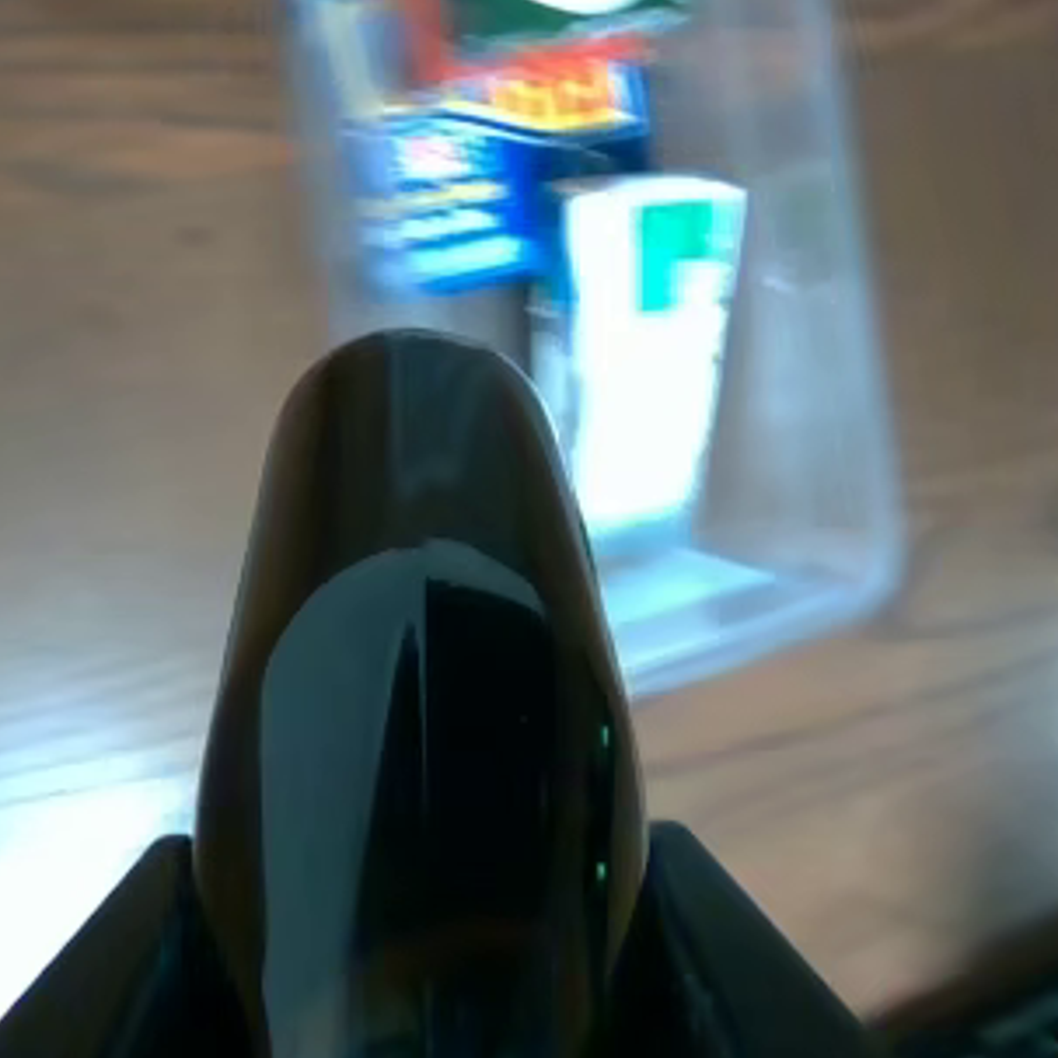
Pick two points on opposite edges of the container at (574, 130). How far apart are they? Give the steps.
Actual span ≈ 16.2 cm
Opposite edges: (329, 292), (855, 223)
Apparent span = √((855 - 329)² + (292 - 223)²) = 531 px
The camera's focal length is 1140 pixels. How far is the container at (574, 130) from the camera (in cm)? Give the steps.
Distance from the camera = focal length · actual span / apparent span = 1140 · 16.2 / 531 = 34.8 cm
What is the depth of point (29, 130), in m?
0.326
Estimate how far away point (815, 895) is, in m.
0.443
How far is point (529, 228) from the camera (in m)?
0.347
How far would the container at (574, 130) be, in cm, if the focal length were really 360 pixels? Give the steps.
Distance from the camera = focal length · actual span / apparent span = 360 · 16.2 / 531 = 11.0 cm
